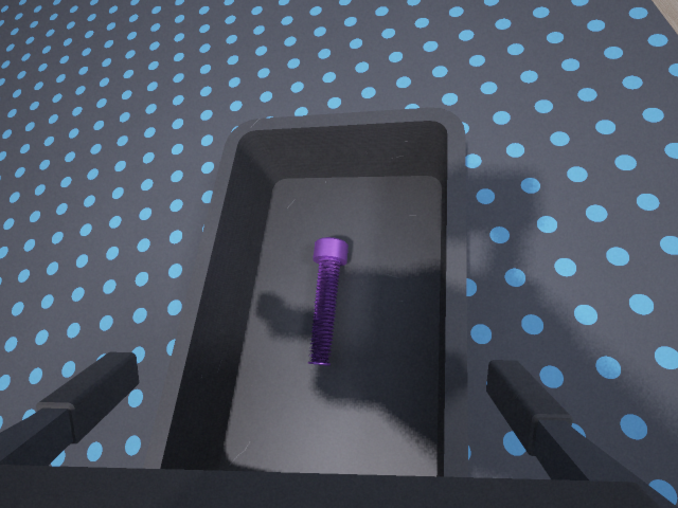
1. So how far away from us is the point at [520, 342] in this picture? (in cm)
16.9
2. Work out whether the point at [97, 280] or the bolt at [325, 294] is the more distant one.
point at [97, 280]
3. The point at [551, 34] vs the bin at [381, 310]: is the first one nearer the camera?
Nope
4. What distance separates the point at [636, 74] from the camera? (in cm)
20.2
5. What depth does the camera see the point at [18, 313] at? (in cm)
24.0
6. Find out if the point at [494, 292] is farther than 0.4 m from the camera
Nope
